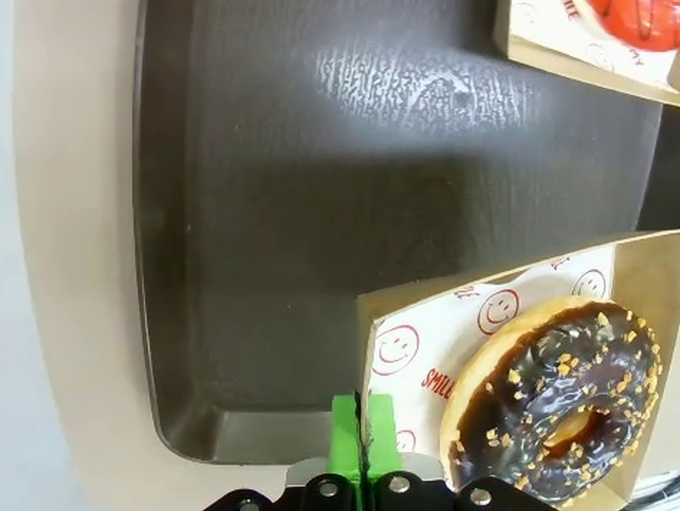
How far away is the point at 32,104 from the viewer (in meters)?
0.210

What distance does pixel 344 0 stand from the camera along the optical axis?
0.704ft

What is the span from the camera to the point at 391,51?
0.741ft

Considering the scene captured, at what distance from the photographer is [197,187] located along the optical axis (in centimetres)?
23.6

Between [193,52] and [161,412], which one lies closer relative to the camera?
[193,52]

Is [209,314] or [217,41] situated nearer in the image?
[217,41]

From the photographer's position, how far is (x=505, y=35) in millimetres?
200

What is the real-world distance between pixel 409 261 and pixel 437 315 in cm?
11.2

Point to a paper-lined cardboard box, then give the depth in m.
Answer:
(421, 326), 0.155 m

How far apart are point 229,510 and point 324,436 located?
20.1 cm

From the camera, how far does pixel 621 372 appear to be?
0.501ft

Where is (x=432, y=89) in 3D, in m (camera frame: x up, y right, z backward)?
(0.078, 0.043, -0.235)

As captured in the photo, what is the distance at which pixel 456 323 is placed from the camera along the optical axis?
15.8 cm

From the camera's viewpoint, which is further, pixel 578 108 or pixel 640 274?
pixel 578 108

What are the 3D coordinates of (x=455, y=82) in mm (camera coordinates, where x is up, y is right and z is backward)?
(83, 54, -236)

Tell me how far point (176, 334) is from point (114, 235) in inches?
2.35

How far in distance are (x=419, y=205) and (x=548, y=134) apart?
7.9cm

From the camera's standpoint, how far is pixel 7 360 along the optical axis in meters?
0.253
